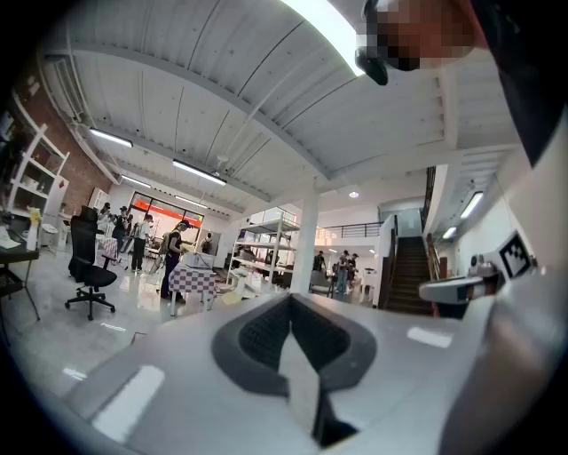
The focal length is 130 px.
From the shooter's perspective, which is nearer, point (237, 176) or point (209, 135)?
point (209, 135)

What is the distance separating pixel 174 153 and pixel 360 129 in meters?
3.43

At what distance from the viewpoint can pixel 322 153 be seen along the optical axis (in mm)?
1950

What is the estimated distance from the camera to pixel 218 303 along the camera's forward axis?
2343mm

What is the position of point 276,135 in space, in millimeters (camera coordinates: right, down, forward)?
(-136, -1171, 1519)

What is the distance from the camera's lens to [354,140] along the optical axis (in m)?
1.58

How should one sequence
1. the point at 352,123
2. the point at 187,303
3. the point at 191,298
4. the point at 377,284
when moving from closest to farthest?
the point at 352,123 → the point at 187,303 → the point at 191,298 → the point at 377,284

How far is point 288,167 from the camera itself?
96.51 inches

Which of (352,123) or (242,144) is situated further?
(242,144)

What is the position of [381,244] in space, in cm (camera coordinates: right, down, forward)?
(237.5, 45.5, 296.4)

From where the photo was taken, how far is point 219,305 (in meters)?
2.29

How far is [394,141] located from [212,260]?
3.47 m

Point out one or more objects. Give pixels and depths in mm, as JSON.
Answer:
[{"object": "checkered desk", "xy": [191, 280], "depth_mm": 1653}]

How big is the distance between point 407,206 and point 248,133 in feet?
29.12

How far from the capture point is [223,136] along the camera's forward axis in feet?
5.96

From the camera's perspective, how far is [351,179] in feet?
6.82

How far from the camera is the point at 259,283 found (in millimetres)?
2720

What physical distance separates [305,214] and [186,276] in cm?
221.4
